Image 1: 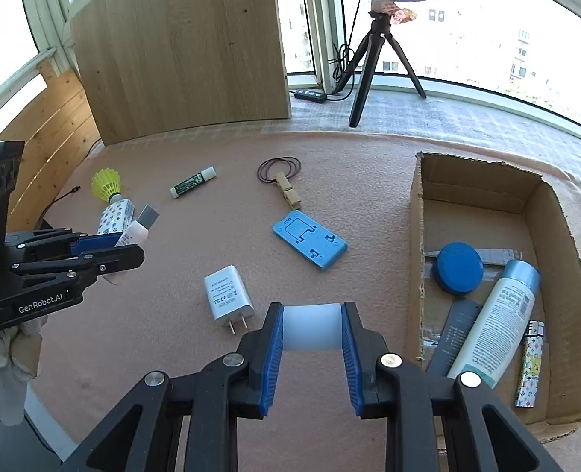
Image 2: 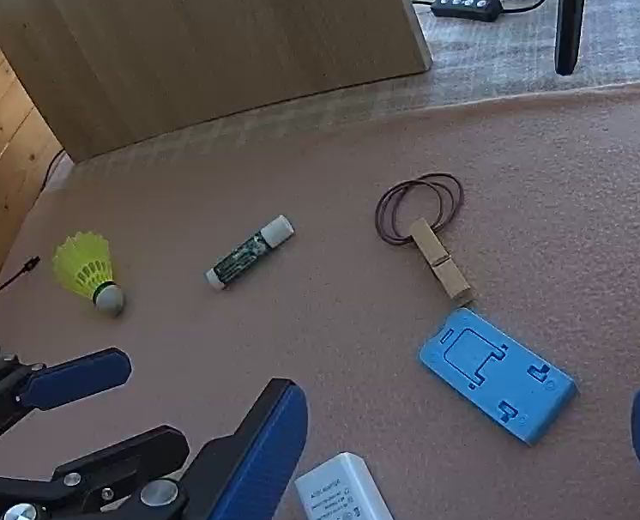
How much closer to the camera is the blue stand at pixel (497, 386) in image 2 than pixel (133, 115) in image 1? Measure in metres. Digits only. 0.257
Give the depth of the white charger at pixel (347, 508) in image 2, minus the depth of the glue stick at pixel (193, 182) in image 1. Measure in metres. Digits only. -0.126
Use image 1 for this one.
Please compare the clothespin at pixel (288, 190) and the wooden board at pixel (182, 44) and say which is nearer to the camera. clothespin
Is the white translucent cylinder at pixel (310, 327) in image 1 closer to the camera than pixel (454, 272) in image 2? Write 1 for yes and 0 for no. 1
